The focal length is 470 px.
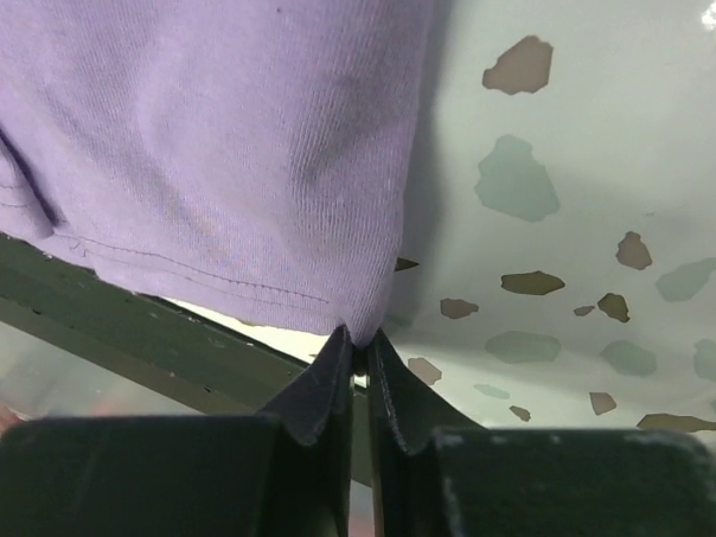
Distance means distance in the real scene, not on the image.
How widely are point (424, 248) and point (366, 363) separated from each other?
0.150 feet

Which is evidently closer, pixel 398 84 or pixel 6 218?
pixel 398 84

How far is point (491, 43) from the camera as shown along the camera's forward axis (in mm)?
72

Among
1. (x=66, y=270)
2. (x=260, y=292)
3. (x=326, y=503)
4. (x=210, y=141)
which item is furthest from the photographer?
(x=66, y=270)

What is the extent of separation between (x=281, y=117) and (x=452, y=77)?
0.03 meters

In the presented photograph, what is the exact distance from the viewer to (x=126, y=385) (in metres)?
0.29

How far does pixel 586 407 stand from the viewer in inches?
5.45

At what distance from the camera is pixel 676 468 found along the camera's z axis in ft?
0.10

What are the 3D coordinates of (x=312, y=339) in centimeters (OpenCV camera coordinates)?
(-1.6, 2.6, 16.8)

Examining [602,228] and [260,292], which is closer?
[602,228]

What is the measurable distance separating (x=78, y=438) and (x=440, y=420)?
0.06 metres

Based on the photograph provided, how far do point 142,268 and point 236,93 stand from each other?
8.6 cm

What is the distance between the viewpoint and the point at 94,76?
100 millimetres

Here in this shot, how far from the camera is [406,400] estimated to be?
87 millimetres

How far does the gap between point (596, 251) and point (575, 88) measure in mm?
36

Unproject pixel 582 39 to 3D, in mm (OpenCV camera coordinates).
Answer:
(33, -33, 67)

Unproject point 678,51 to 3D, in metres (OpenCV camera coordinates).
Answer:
(0.045, -0.030, 0.064)

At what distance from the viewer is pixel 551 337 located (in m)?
0.12

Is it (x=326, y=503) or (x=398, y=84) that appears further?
(x=398, y=84)

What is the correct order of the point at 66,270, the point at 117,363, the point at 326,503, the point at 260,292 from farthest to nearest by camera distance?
the point at 117,363
the point at 66,270
the point at 260,292
the point at 326,503

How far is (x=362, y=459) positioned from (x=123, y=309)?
136mm

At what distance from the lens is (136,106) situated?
0.10 m

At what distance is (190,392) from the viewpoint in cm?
24.9
